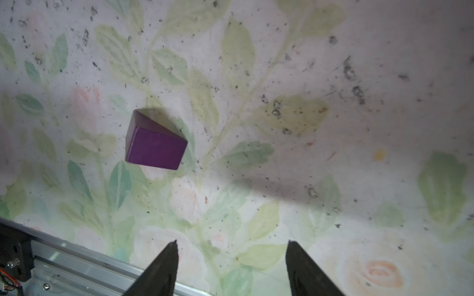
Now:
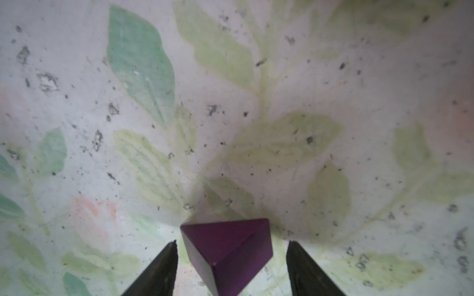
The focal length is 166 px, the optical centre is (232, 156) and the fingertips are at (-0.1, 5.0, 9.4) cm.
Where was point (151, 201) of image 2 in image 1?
[120, 81]
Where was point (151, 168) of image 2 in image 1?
[118, 51]
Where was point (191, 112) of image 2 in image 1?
[139, 1]
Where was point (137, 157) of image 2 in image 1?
[109, 45]
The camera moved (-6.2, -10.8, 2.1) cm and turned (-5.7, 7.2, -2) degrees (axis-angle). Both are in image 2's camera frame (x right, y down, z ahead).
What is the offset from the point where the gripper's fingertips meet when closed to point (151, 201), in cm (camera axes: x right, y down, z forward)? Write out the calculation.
In image 1: (120, 81)
Lens distortion: small
Corrected for the turn = (120, 81) rotated by (5.7, -7.2, 2) degrees = (82, 46)
Parallax in y = 46 − 201 = -155 px
Pixels from centre = 46 − 156 = -110 px
Depth = (focal length × move down − pixels from centre × move ahead) ÷ parallax = (166 × (-10.8) − (-110) × 2.1) ÷ (-155) = (-1792.8 − (-231)) ÷ (-155) = -1561.8 ÷ (-155) = 10.1 cm
Right of the camera ≈ -4.9 cm
Down from the camera ≈ 2.5 cm
From the fingertips = (right, down, depth) − fingertips = (-4.9, 2.5, 10.1) − (-0.1, 5.0, 9.4) = (-4.8, -2.5, 0.7) cm
Between the fingers? no
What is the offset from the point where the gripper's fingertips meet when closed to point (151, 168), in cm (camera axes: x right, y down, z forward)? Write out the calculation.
In image 1: (118, 51)
Lens distortion: small
Corrected for the turn = (118, 51) rotated by (5.7, -7.2, 2) degrees = (78, 8)
Parallax in y = 8 − 168 = -160 px
Pixels from centre = 8 − 156 = -148 px
Depth = (focal length × move down − pixels from centre × move ahead) ÷ parallax = (166 × (-10.8) − (-148) × 2.1) ÷ (-160) = (-1792.8 − (-310.8)) ÷ (-160) = -1482 ÷ (-160) = 9.3 cm
Right of the camera = (x − centre x) × depth ÷ focal length = (151 − 232) × 9.3 ÷ 166 = -4.5 cm
Down from the camera = (y − centre y) × depth ÷ focal length = (168 − 156) × 9.3 ÷ 166 = 0.7 cm
From the fingertips = (right, down, depth) − fingertips = (-4.5, 0.7, 9.3) − (-0.1, 5.0, 9.4) = (-4.4, -4.3, -0.1) cm
Between the fingers? no
